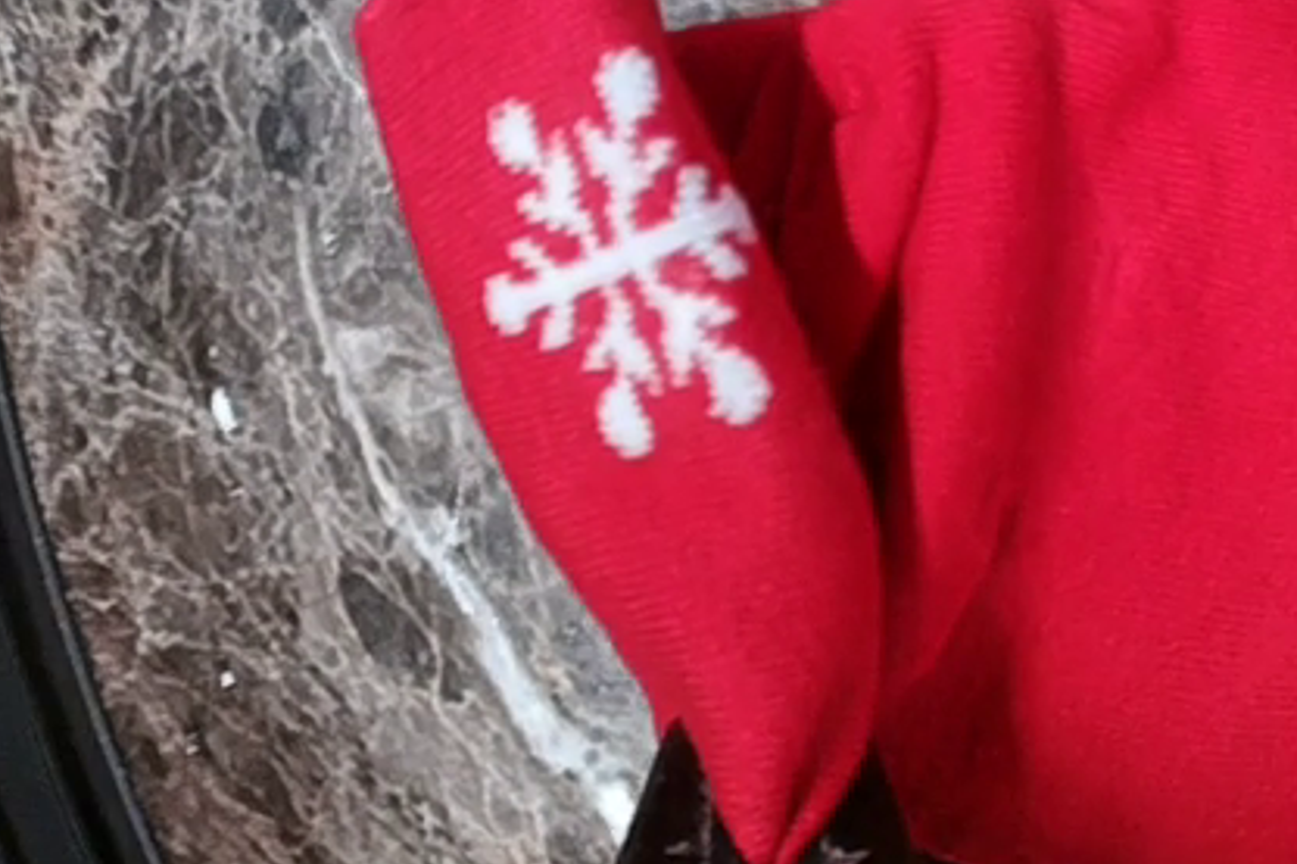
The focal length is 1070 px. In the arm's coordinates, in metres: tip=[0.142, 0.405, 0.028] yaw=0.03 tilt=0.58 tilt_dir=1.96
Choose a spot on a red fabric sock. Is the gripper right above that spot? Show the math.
Red fabric sock: pixel (1108, 441)
Where the gripper would land: (812, 687)
Gap right in the image ~ 0.026 m
Gap up in the image ~ 0.025 m
Image right, in the arm's axes = (cos(yaw), sin(yaw)) = (cos(0.03), sin(0.03)) = (1.000, 0.030)
Image up, in the arm's axes = (-sin(yaw), cos(yaw)) = (-0.030, 1.000)
Move = gap right * image right + gap up * image up = 0.026 * (1.000, 0.030) + 0.025 * (-0.030, 1.000) = (0.025, 0.026) m
Goal = tip + move = (0.142, 0.405) + (0.025, 0.026) = (0.167, 0.431) m
Length of the move = sqrt(0.025**2 + 0.026**2) = 0.036 m
Lined up (within 0.02 m)? 0.036 >= 0.02, so no
